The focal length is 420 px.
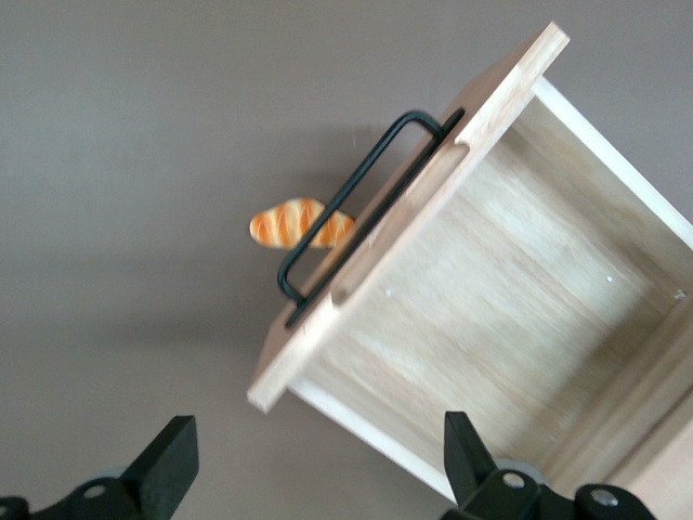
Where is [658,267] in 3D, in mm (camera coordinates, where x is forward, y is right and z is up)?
(388, 288, -1)

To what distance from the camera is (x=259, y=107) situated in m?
0.533

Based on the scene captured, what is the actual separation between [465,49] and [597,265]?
32.9 centimetres

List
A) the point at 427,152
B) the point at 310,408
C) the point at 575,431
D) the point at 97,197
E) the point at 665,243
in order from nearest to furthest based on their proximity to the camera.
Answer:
the point at 427,152 < the point at 665,243 < the point at 575,431 < the point at 97,197 < the point at 310,408

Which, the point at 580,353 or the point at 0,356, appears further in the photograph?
the point at 0,356

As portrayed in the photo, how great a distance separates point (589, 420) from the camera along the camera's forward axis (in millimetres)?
371

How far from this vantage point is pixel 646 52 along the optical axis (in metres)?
0.560

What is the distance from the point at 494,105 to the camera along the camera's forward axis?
25.5 cm

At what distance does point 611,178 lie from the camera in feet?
1.043

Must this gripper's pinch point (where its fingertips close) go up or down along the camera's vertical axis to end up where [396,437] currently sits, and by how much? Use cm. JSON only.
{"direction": "down", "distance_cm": 8.4}

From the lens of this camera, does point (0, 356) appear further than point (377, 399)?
Yes

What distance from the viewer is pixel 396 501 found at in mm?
654

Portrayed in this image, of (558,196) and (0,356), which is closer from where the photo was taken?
(558,196)

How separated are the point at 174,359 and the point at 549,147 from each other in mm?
525

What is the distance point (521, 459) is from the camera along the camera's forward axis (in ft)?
1.355

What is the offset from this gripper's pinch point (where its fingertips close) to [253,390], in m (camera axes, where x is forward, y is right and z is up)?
(0.108, -0.050, -0.028)

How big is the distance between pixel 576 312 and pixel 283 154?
15.17 inches

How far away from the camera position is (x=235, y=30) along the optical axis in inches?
20.24

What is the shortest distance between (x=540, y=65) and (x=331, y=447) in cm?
56.3

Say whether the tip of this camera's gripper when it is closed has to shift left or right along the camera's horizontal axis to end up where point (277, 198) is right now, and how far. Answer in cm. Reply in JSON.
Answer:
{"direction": "left", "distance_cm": 8.3}

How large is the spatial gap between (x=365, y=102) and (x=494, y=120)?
317 mm

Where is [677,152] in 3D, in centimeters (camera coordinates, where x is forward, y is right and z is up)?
(58.7, 46.0, 16.0)

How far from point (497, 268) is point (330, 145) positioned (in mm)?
280

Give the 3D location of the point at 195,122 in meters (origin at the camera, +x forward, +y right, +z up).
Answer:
(0.530, -0.195, 0.181)

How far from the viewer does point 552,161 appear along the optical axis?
0.355 metres

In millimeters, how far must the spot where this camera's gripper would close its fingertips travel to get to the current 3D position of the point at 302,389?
149

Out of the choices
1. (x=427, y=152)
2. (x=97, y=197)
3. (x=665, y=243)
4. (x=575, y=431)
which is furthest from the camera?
(x=97, y=197)
